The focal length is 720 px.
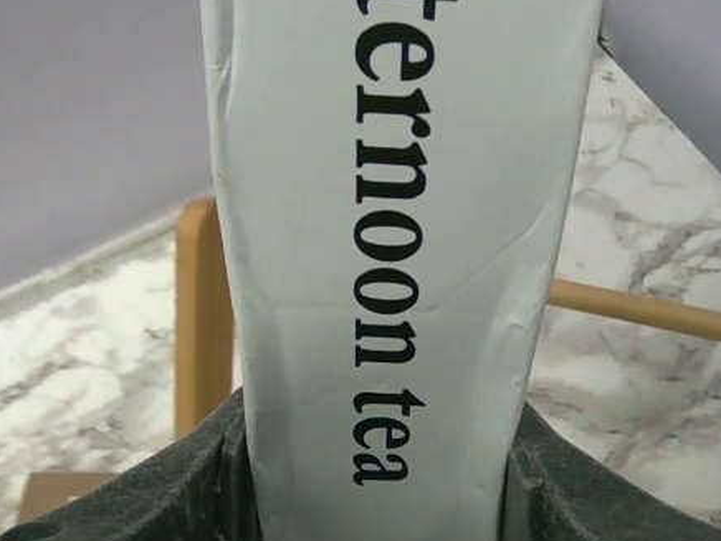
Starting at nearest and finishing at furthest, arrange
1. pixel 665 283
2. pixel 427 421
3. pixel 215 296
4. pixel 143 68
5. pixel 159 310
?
pixel 427 421 < pixel 215 296 < pixel 665 283 < pixel 143 68 < pixel 159 310

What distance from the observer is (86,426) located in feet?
1.824

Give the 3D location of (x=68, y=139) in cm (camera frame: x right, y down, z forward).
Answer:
(-22.6, -10.1, 57.9)

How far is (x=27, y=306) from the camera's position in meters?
0.639

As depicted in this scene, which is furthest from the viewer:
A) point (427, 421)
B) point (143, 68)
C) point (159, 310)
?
point (159, 310)

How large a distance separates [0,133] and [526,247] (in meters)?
0.556

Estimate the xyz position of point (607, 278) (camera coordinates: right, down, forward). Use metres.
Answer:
(0.182, 0.006, 0.516)

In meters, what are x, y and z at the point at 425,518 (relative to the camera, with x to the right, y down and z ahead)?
(0.010, 0.037, 0.106)

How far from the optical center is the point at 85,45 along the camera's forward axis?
0.527 metres

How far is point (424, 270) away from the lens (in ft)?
0.293

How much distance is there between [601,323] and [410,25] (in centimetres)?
45.7

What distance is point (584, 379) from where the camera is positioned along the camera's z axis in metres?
0.479

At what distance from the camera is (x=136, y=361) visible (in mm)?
578

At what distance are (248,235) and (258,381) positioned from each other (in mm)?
21

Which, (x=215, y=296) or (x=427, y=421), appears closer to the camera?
(x=427, y=421)

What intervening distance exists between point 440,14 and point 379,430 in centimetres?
5.5

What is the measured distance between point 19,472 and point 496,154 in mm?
563

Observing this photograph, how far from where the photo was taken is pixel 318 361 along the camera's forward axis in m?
0.096

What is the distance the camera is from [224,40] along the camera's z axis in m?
0.080

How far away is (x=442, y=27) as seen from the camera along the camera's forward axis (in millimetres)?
77

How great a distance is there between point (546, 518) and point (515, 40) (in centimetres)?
5.3

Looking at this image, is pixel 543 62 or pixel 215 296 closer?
pixel 543 62

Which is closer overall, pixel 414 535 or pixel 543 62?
pixel 543 62
